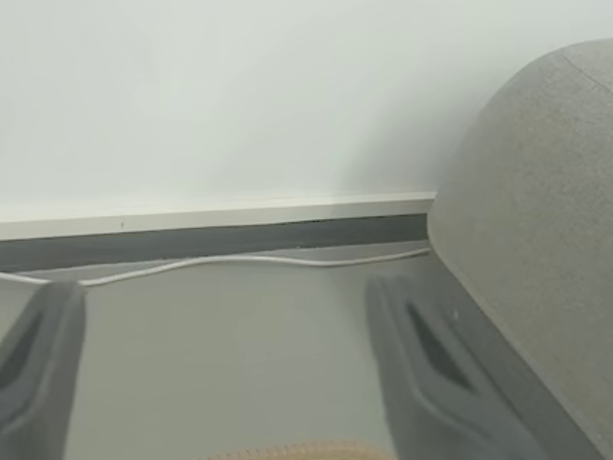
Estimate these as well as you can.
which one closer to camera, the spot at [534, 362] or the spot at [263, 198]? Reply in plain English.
The closer one is the spot at [534, 362].
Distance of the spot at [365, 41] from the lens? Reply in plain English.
Around 76.5 centimeters.
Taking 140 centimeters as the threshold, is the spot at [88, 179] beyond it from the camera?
no
